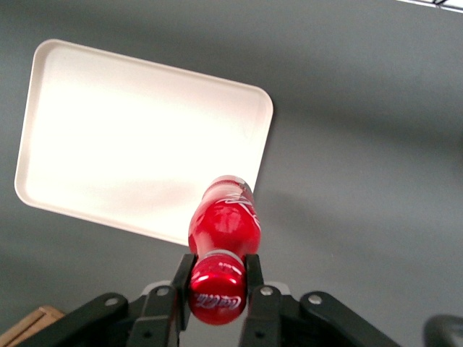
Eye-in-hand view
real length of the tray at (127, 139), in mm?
approx. 381 millimeters
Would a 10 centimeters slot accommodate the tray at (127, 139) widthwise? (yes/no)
no
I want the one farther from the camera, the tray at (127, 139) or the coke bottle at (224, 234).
the tray
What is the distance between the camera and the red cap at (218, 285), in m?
approx. 0.120 meters
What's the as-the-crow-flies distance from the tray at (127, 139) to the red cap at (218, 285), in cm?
approx. 37.5 centimeters
